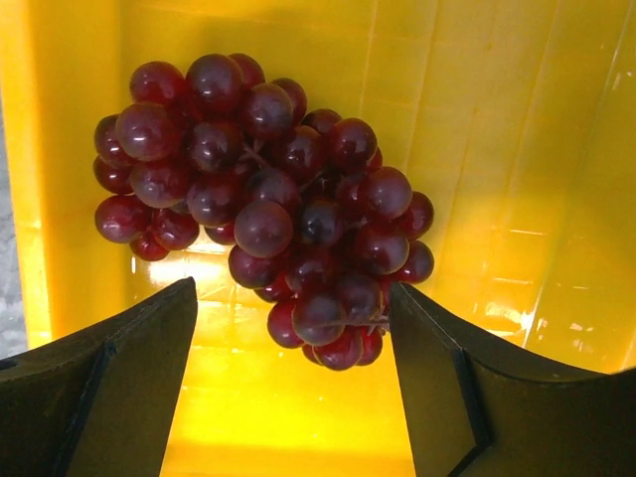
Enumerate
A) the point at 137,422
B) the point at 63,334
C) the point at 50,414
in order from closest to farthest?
the point at 50,414
the point at 137,422
the point at 63,334

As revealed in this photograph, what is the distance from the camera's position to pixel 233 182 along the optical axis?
0.516 ft

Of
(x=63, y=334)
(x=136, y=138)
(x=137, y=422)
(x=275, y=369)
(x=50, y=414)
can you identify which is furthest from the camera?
(x=275, y=369)

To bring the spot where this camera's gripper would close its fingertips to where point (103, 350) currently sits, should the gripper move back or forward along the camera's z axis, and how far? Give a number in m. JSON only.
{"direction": "back", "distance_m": 0.065}

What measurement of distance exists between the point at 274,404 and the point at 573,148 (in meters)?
0.207

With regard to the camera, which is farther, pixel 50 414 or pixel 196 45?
pixel 196 45

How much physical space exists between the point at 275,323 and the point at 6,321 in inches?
6.31

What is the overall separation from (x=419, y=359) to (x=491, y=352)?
1.08 inches

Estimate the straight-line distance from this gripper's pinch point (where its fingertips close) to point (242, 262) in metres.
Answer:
0.025

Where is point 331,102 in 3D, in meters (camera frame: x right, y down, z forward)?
(0.006, -0.062, 0.195)

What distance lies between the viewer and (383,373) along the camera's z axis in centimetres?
24.6

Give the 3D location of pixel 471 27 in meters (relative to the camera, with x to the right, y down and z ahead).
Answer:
(0.067, -0.092, 0.187)

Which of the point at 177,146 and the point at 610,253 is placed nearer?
the point at 177,146

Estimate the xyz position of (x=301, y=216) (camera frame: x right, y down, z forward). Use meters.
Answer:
(-0.006, -0.008, 0.158)

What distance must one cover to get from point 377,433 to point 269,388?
0.236 feet

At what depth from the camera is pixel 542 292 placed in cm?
23.1

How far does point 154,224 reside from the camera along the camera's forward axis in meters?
0.180

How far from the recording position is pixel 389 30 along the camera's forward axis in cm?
18.6

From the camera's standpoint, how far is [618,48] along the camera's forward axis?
191mm

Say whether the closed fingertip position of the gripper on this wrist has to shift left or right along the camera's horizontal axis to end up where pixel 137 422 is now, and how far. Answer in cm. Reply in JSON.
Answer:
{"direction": "left", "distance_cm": 3.3}

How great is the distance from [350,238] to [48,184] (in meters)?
0.108

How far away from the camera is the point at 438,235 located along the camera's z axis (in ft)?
0.719

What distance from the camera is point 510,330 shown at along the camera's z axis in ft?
0.786

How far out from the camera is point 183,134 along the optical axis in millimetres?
146

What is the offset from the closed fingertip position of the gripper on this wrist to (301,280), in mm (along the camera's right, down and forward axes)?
(2, -2, 13)

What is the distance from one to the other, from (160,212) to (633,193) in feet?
0.641

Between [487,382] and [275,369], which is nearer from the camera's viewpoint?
[487,382]
